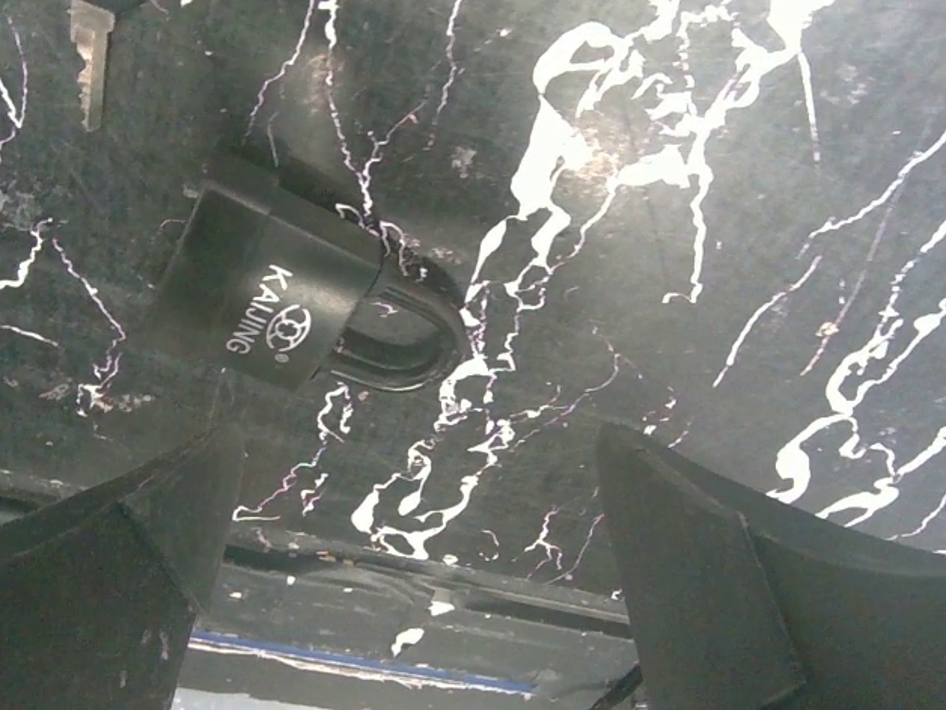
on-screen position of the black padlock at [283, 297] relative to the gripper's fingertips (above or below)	above
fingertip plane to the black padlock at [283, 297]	0.037 metres
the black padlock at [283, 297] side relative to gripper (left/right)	left
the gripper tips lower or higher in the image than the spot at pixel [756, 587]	higher
